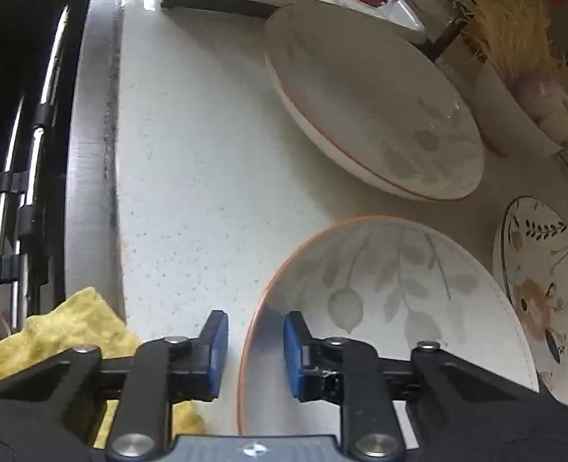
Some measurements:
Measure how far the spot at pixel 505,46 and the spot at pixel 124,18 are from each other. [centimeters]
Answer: 31.7 centimeters
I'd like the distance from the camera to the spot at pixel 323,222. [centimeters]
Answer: Approximately 23.4 centimeters.
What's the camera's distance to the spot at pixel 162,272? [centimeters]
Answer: It's about 18.0 centimeters away.
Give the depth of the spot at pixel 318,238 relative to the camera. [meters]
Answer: Looks like 0.187 meters.
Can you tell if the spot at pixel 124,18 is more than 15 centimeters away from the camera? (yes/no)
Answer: yes
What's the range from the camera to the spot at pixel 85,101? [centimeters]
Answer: That's 20.4 centimeters.
